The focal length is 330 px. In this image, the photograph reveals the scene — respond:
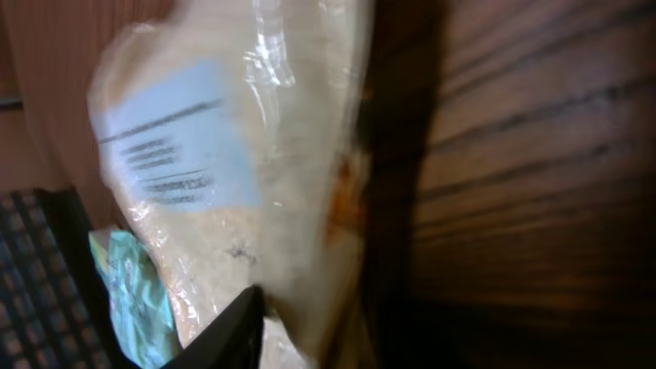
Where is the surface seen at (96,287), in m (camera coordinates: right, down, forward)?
(-0.324, 0.148, 0.467)

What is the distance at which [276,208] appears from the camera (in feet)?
0.294

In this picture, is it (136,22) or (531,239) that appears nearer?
(531,239)

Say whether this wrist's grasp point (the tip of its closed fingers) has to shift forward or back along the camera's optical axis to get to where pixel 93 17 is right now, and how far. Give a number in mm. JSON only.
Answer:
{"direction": "forward", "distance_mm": 95}

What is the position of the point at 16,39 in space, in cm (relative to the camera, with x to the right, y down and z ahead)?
(-35.5, -16.6, 38.1)

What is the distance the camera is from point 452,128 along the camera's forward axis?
6.8 centimetres

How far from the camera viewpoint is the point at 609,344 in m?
0.061

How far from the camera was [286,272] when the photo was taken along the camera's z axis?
0.088 meters

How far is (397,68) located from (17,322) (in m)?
0.551

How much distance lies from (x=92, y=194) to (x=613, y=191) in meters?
0.420

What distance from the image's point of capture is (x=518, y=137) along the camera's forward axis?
0.060 meters

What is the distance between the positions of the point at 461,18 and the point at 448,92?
0.044 ft

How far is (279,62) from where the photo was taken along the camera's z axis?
0.083 metres

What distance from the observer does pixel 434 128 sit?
0.071 m

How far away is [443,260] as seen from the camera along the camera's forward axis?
0.080 metres

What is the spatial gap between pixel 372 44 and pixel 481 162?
0.035 m

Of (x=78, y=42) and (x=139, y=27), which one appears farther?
(x=78, y=42)

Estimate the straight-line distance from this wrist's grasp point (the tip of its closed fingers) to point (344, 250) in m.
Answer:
0.020

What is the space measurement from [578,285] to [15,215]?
1.950 ft

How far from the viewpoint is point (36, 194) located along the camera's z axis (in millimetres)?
461

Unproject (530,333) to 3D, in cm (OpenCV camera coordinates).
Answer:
(4.4, 3.2, 7.0)

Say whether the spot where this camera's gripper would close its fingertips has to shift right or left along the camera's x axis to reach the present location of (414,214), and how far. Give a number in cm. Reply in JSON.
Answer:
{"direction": "right", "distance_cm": 2.2}

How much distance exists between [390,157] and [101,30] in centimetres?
19.5

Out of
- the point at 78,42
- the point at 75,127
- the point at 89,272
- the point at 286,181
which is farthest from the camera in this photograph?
the point at 89,272

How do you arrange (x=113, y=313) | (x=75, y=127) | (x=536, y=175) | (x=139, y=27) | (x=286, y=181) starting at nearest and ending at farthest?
(x=536, y=175)
(x=286, y=181)
(x=139, y=27)
(x=113, y=313)
(x=75, y=127)

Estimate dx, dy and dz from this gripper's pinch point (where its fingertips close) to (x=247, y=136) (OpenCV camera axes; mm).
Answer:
(-22, -48, 2)
